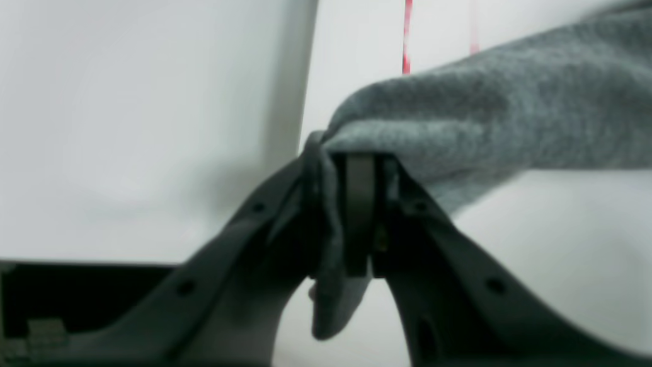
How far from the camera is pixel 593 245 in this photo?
243 mm

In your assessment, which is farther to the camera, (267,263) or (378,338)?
(378,338)

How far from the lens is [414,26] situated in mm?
397

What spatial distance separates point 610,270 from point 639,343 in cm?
4.8

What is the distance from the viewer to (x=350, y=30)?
468mm

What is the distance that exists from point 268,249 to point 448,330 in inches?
1.66

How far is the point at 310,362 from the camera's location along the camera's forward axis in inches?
14.39

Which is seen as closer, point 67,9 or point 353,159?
point 353,159

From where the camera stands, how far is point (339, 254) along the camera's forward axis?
0.328 feet

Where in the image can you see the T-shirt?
(566, 108)

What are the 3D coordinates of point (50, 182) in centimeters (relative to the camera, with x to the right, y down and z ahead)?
(-33.0, -0.2, 42.5)

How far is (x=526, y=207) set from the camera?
0.276 metres

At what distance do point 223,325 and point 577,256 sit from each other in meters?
0.279

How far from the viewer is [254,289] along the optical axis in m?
0.076

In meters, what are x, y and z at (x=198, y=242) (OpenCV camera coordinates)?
(-0.202, 0.093, 0.559)

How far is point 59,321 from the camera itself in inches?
33.85

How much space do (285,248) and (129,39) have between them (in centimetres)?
49.9

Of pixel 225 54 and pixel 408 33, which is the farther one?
pixel 225 54
